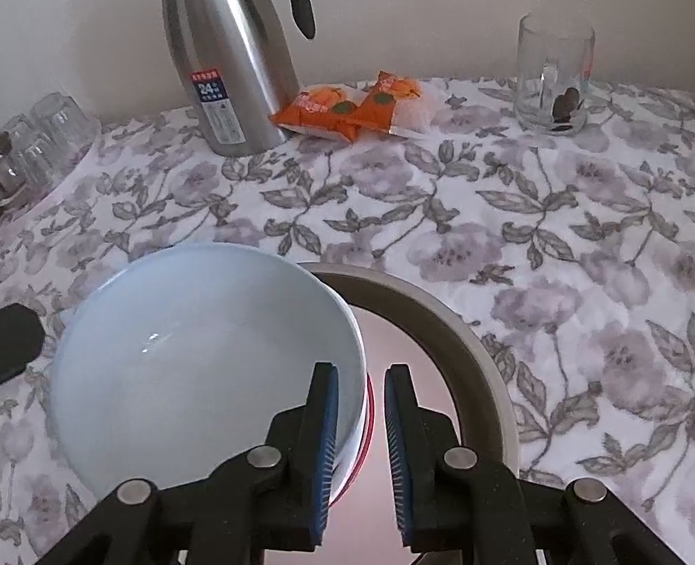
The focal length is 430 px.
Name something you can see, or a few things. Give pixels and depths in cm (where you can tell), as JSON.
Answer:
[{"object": "glass mug", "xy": [556, 81]}, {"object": "blue bowl", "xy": [203, 365], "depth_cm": 16.9}, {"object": "steel thermos jug", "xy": [230, 67], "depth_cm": 38.3}, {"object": "floral tablecloth", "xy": [625, 261], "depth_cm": 29.5}]

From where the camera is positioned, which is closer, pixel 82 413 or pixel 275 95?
pixel 82 413

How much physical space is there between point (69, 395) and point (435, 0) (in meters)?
0.550

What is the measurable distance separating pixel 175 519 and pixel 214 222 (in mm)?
371

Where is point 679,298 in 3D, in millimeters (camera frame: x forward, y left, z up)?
(264, -264, -16)

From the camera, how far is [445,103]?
453 mm

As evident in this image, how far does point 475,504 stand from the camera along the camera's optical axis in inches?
2.60

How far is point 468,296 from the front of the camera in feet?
1.015

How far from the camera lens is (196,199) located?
0.440 metres

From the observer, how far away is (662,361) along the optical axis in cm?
24.2

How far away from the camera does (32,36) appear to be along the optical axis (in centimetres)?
49.6

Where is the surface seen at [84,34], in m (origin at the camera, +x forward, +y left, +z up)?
(0.503, 0.429, 0.394)

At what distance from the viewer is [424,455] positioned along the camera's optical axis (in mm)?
84

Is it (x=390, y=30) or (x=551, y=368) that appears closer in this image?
(x=551, y=368)

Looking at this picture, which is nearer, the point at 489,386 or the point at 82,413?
the point at 82,413

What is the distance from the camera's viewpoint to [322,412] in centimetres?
9.6

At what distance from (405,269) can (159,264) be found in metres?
0.210

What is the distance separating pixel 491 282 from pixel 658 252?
6.23 inches
